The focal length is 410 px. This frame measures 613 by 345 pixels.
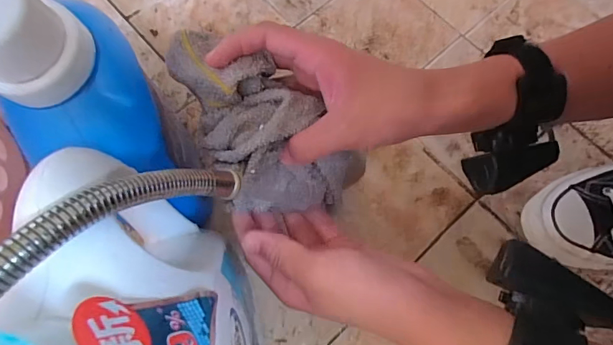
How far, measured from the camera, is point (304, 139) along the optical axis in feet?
0.860

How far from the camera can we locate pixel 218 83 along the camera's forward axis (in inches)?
10.42

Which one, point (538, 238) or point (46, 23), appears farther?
point (538, 238)

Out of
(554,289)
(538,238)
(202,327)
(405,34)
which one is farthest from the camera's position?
(405,34)

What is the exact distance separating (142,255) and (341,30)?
41.2cm

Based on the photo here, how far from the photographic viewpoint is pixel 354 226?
428 mm

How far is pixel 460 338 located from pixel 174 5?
494mm

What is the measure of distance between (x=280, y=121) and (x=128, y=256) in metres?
0.127

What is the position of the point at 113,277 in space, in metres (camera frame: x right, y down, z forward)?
(-0.076, 0.041, 0.161)

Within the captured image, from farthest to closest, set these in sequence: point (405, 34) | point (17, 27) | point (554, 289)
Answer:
point (405, 34), point (554, 289), point (17, 27)

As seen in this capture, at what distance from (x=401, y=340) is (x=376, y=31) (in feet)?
1.277

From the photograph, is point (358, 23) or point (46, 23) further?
point (358, 23)

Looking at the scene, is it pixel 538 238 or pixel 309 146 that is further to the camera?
pixel 538 238

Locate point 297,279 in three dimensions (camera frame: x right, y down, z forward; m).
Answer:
(-0.006, 0.066, 0.251)

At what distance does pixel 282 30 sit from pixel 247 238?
5.25 inches

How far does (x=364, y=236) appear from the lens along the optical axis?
0.424m

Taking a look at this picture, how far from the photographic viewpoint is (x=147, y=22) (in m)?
0.510

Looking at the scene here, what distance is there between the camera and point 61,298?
0.149 meters

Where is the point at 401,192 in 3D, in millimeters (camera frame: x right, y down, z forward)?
(103, 22, 445)

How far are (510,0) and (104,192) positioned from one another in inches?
21.77

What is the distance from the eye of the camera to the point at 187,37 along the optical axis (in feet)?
0.953

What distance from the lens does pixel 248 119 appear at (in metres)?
0.272

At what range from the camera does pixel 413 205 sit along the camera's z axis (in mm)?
442
